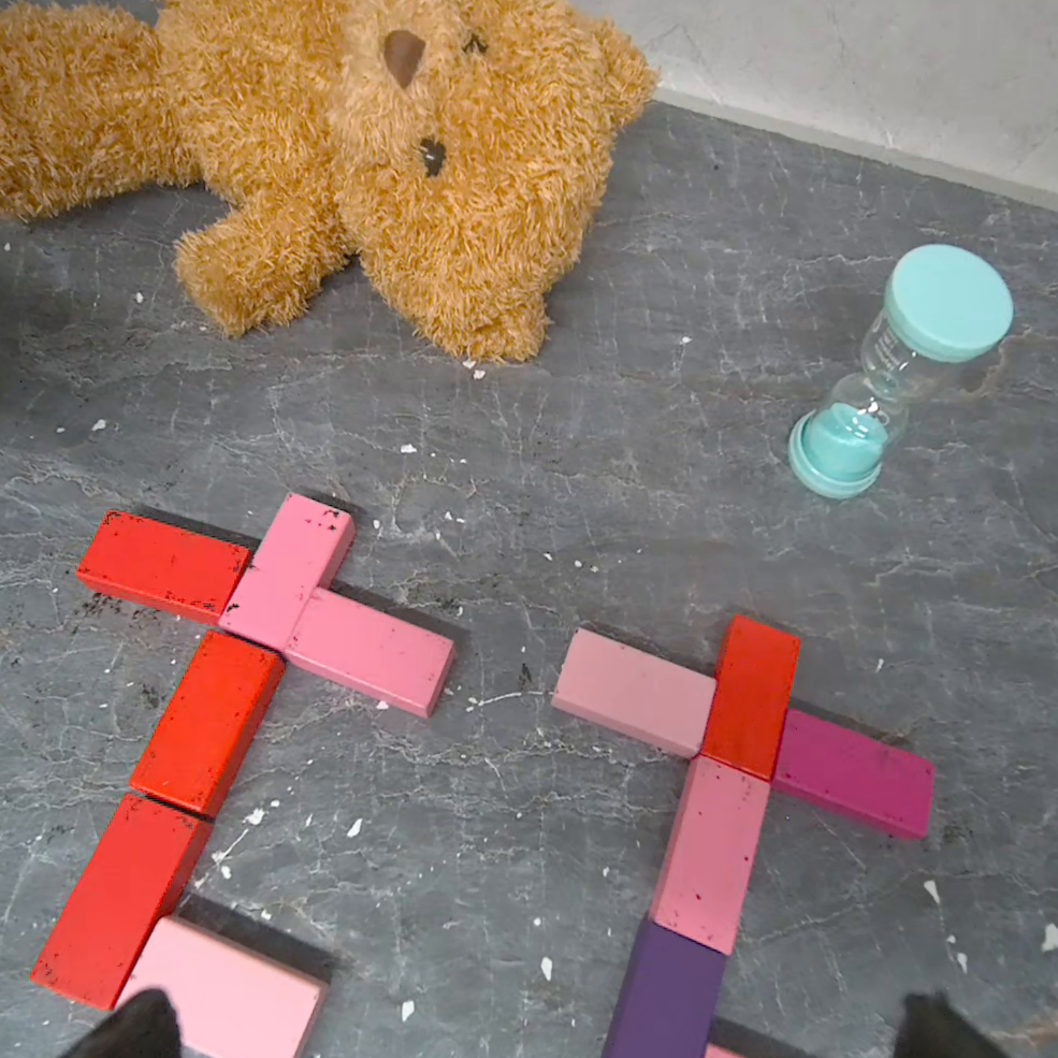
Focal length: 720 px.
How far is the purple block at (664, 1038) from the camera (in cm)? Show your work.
Actual size ≈ 3.2 cm
Edge pixels: (611, 1023), (705, 1050)
Apparent size = √((705 - 611)² + (1050 - 1023)²) = 98 px
Depth = focal length × actual size / apparent size = 720 × 3.2 / 98 = 23.5 cm
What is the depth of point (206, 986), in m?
0.238
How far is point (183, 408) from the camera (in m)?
0.329
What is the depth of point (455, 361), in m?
0.350
